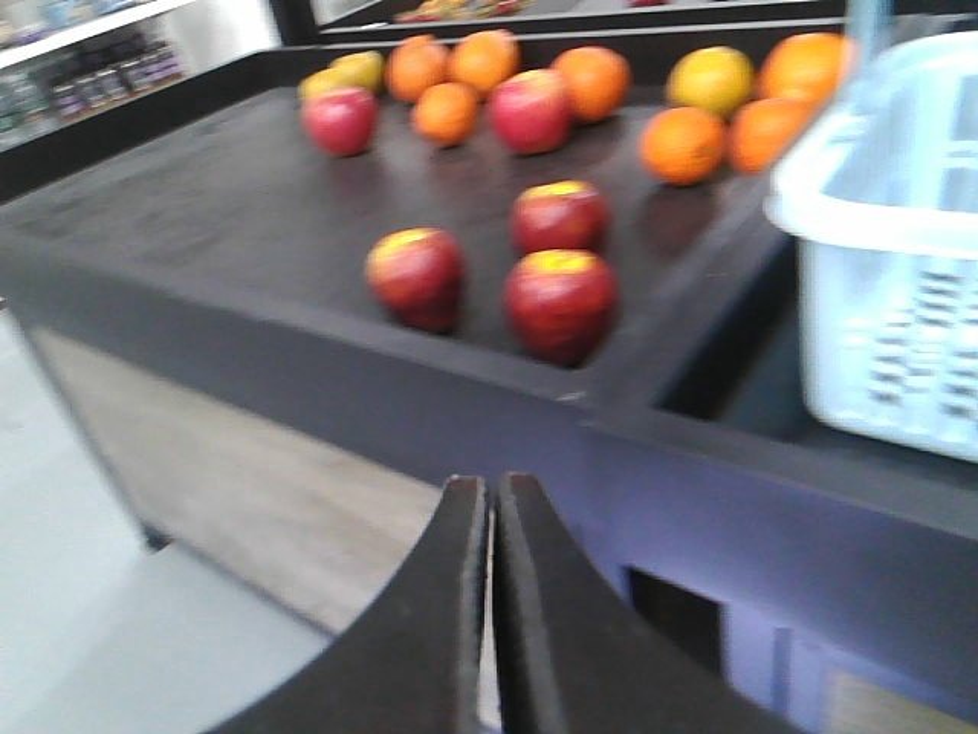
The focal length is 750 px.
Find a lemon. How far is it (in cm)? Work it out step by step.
Pixel: (711, 80)
Endpoints: (675, 69), (750, 88)
Size in pixels = √((750 - 675)² + (88 - 69)²) = 77 px
Real size ≈ 8.5 cm
Distance = focal length · real size / size in pixels = 750 · 8.5 / 77 = 82.8 cm
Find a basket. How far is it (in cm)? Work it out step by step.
Pixel: (874, 191)
Endpoints: (871, 64), (871, 435)
Size in pixels = 435 - 64 = 371 px
Real size ≈ 22.2 cm
Distance = focal length · real size / size in pixels = 750 · 22.2 / 371 = 44.9 cm
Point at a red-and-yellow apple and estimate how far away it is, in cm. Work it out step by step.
Pixel: (561, 214)
Endpoints: (510, 218), (608, 214)
Size in pixels = √((608 - 510)² + (218 - 214)²) = 98 px
Real size ≈ 8.0 cm
Distance = focal length · real size / size in pixels = 750 · 8.0 / 98 = 61.2 cm
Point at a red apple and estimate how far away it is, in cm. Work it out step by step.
Pixel: (561, 291)
Endpoints: (506, 308), (615, 308)
Size in pixels = 615 - 506 = 109 px
Real size ≈ 7.4 cm
Distance = focal length · real size / size in pixels = 750 · 7.4 / 109 = 50.9 cm
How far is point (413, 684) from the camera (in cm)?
6.5
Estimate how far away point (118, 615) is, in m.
1.360
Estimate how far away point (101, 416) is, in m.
1.223
